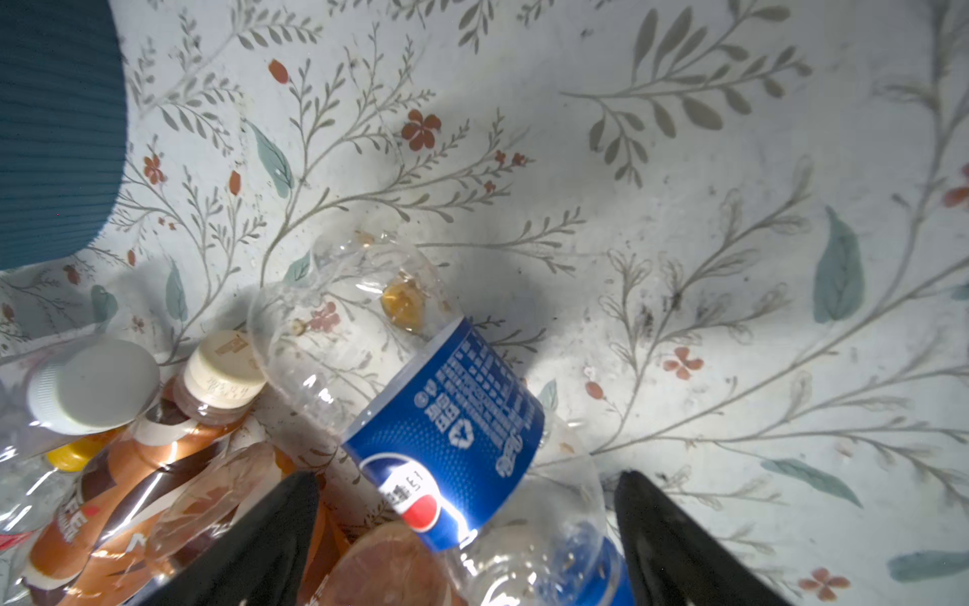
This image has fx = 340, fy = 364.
Is the blue-labelled bottle at x=371, y=352 positioned to the left or right of the gripper in this frame? Left.
Q: lateral offset of the brown-labelled bottle at x=86, y=562 from the end effector's fingertips. [inches] Write numbers in words. Seven inches left.
From the tips of the fingers, how far forward along the approach axis is the blue-labelled bottle at x=371, y=352 (inches)? Write numbers in words. Three inches.
Would moving the gripper 0.7 inches in its pointing direction leave it still before the brown-labelled bottle at x=86, y=562? Yes.
